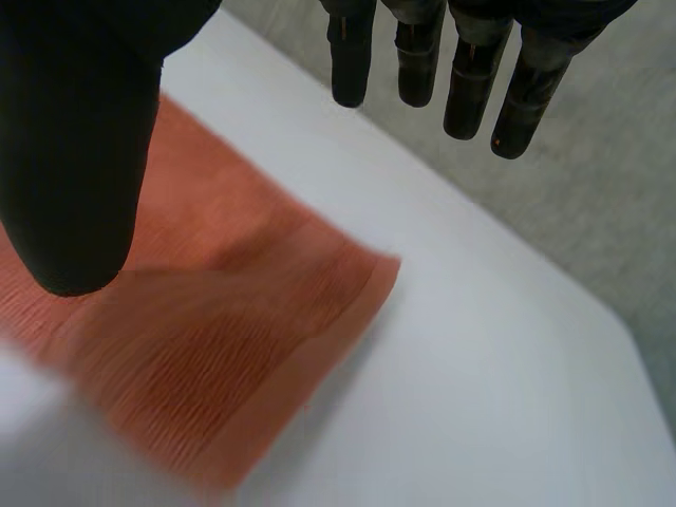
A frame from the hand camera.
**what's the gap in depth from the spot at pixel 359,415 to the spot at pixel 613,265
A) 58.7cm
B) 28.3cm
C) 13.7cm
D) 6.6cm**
B) 28.3cm

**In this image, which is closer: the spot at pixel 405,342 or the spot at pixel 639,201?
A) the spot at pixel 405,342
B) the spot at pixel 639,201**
A) the spot at pixel 405,342

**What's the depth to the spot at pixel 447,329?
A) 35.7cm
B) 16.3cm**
A) 35.7cm

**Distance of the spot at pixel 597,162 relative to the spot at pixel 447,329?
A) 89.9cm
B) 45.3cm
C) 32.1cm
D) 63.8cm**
C) 32.1cm

